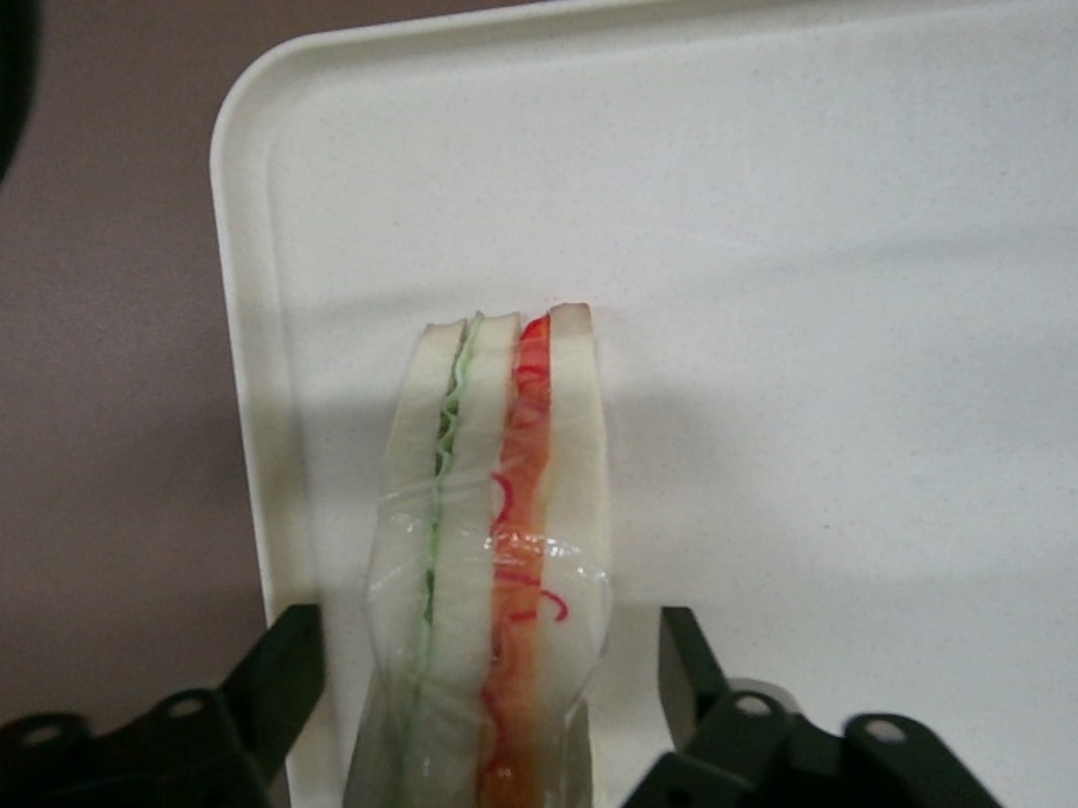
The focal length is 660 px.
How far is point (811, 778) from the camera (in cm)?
9.9
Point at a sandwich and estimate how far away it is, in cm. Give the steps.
Pixel: (490, 558)
Endpoints: (373, 547), (606, 570)
Span in the image = √((606 − 373)² + (570 − 547)²) = 234 px
Actual span ≈ 5.0 cm
Distance = focal length × actual span ÷ span in the image = 660 × 5.0 ÷ 234 = 14.1 cm
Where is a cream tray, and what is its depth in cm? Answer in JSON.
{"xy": [809, 253], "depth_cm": 17.7}
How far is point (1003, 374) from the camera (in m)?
0.18
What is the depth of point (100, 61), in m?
0.19
